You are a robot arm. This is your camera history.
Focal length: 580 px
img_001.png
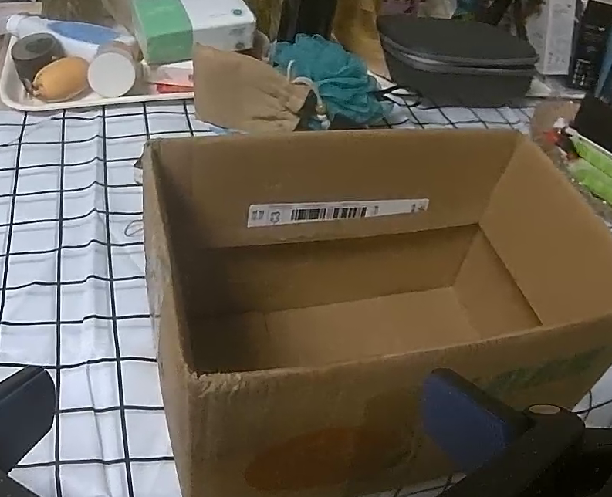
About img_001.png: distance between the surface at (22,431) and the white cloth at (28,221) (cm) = 41.0
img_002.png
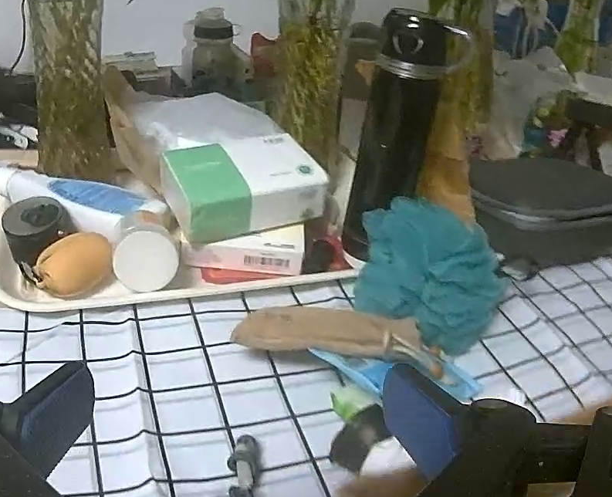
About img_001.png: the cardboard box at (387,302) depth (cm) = 46.3
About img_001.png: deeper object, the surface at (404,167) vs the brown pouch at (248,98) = brown pouch at (248,98)
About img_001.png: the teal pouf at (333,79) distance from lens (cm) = 56.6
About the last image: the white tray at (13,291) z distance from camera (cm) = 43.5
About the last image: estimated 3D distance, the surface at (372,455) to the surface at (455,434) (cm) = 23.9
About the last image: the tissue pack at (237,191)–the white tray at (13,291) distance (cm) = 20.9
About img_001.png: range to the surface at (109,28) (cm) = 70.6
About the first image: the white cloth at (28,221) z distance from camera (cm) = 46.9
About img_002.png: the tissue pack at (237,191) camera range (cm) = 47.8
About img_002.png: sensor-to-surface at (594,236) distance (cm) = 58.2
